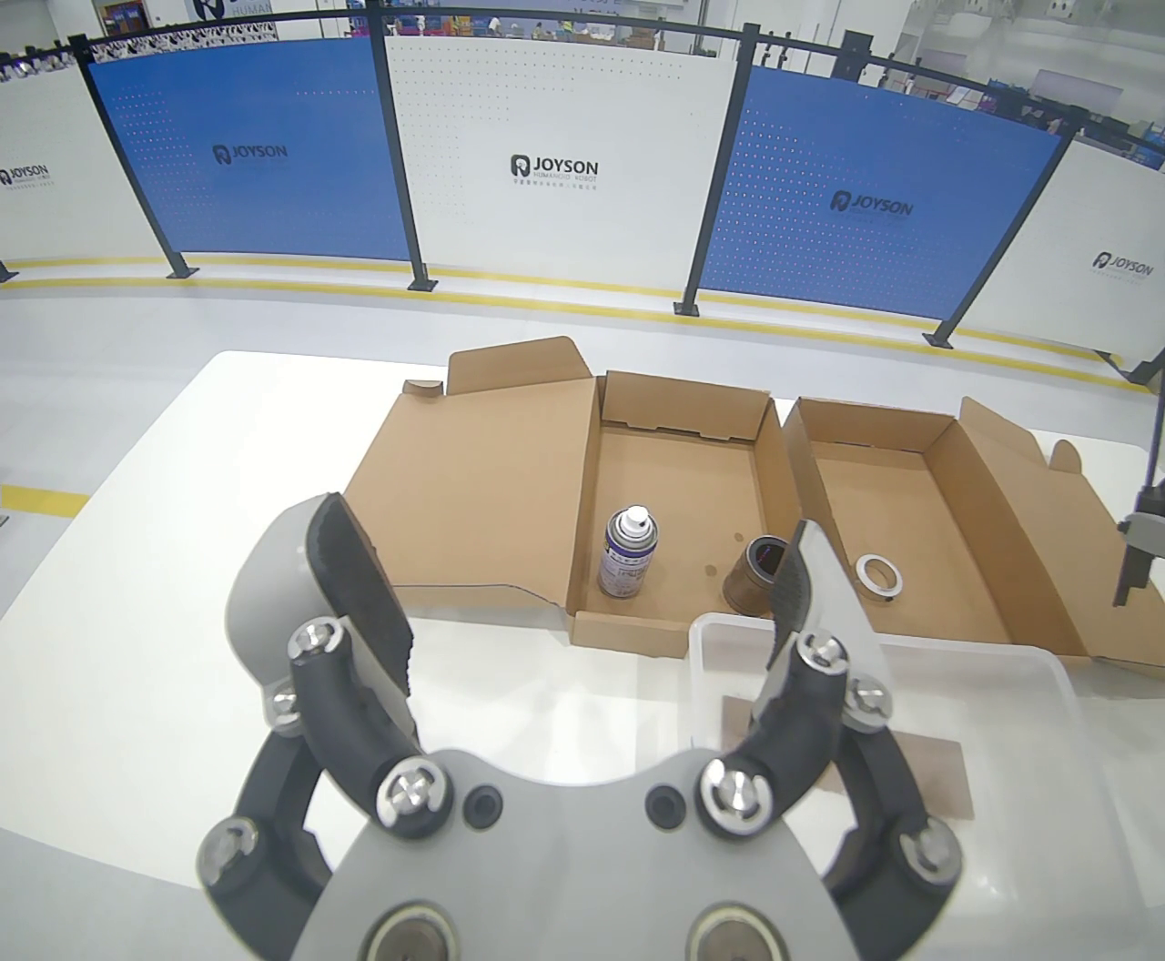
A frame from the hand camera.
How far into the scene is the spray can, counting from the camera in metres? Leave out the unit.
0.359
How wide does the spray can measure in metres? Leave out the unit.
0.041
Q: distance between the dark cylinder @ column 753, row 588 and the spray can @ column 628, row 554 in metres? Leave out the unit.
0.125
